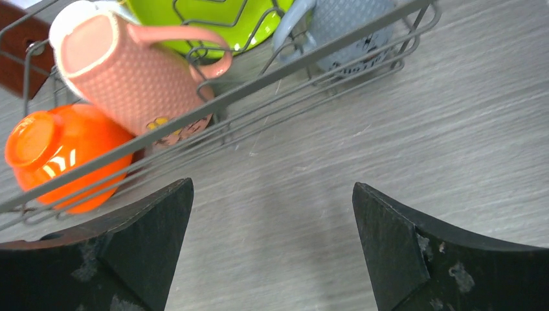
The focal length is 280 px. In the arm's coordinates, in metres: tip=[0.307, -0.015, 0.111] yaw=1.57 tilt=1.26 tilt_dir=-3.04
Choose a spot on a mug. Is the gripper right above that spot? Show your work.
Mug: pixel (132, 77)
Where the gripper would land: (306, 215)
Offset right in the image ≈ -0.097 m
Offset up in the image ≈ 0.082 m
Image right, in the arm's axes = (cos(yaw), sin(yaw)) = (cos(1.57), sin(1.57)) = (0.001, 1.000)
Image up, in the arm's axes = (-sin(yaw), cos(yaw)) = (-1.000, 0.001)
Move = offset right × image right + offset up × image up = -0.097 × (0.001, 1.000) + 0.082 × (-1.000, 0.001) = (-0.082, -0.097) m
Goal = tip + move = (0.307, -0.015) + (-0.082, -0.097) = (0.225, -0.112) m
Distance to move = √((-0.082)² + (-0.097)²) = 0.127 m
Lined up (within 0.02 m)? 0.127 ≥ 0.02, so no
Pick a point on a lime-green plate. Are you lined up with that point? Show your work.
Lime-green plate: pixel (155, 13)
Where the gripper would land: (306, 215)
Offset right in the image ≈ -0.116 m
Offset up in the image ≈ 0.174 m
Image right, in the arm's axes = (cos(yaw), sin(yaw)) = (cos(1.57), sin(1.57)) = (0.001, 1.000)
Image up, in the arm's axes = (-sin(yaw), cos(yaw)) = (-1.000, 0.001)
Move = offset right × image right + offset up × image up = -0.116 × (0.001, 1.000) + 0.174 × (-1.000, 0.001) = (-0.174, -0.116) m
Goal = tip + move = (0.307, -0.015) + (-0.174, -0.116) = (0.133, -0.131) m
Distance to move = √((-0.174)² + (-0.116)²) = 0.209 m
Lined up (within 0.02 m)? 0.209 ≥ 0.02, so no
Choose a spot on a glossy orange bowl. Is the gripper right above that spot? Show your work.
Glossy orange bowl: pixel (65, 135)
Where the gripper would land: (306, 215)
Offset right in the image ≈ -0.191 m
Offset up in the image ≈ 0.063 m
Image right, in the arm's axes = (cos(yaw), sin(yaw)) = (cos(1.57), sin(1.57)) = (0.001, 1.000)
Image up, in the arm's axes = (-sin(yaw), cos(yaw)) = (-1.000, 0.001)
Move = offset right × image right + offset up × image up = -0.191 × (0.001, 1.000) + 0.063 × (-1.000, 0.001) = (-0.063, -0.191) m
Goal = tip + move = (0.307, -0.015) + (-0.063, -0.191) = (0.244, -0.206) m
Distance to move = √((-0.063)² + (-0.191)²) = 0.201 m
Lined up (within 0.02 m)? 0.201 ≥ 0.02, so no
